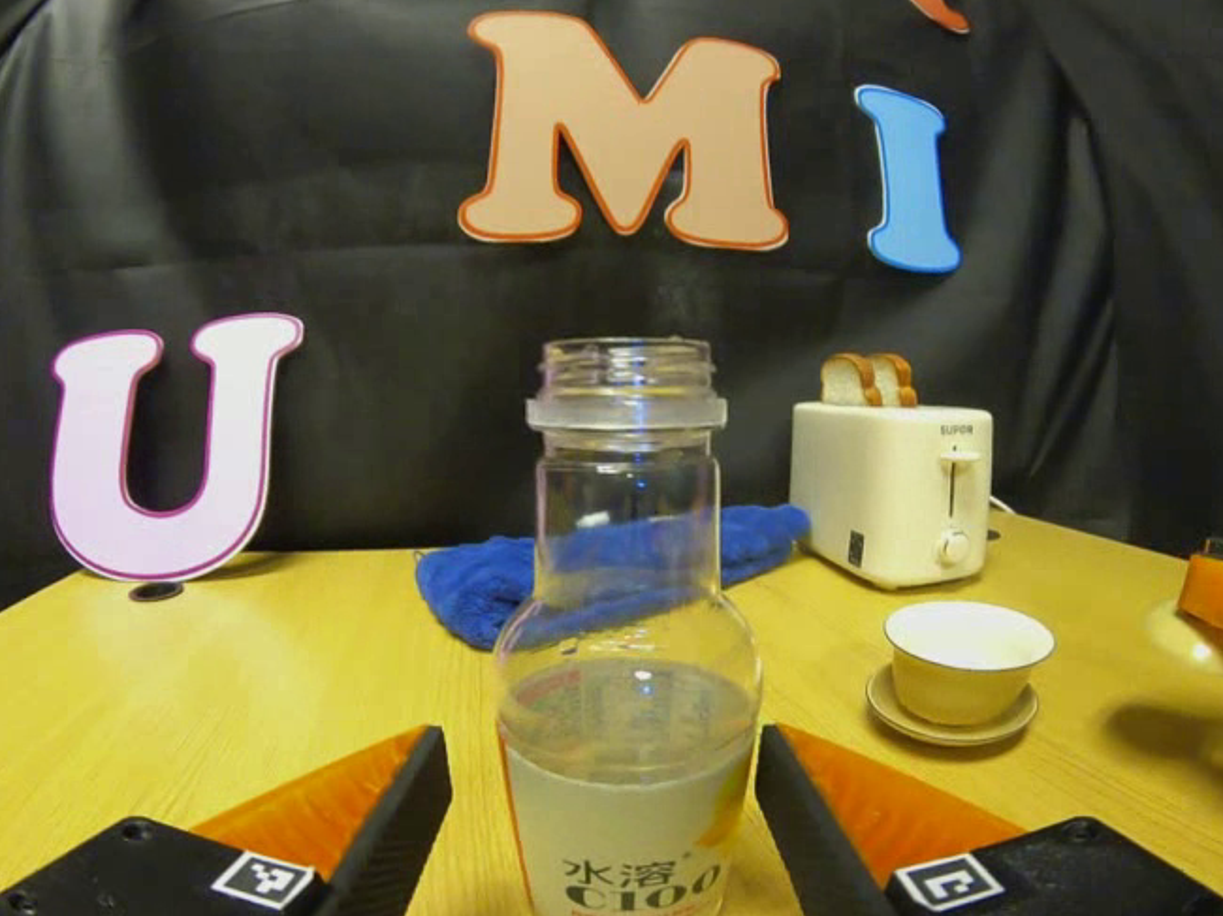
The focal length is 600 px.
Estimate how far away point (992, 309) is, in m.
0.673
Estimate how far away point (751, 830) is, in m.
0.187
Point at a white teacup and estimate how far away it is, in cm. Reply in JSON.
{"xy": [973, 646], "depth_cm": 23.9}
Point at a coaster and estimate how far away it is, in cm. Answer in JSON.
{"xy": [898, 715], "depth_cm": 23.4}
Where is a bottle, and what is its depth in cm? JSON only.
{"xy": [621, 655], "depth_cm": 10.5}
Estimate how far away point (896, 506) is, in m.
0.422
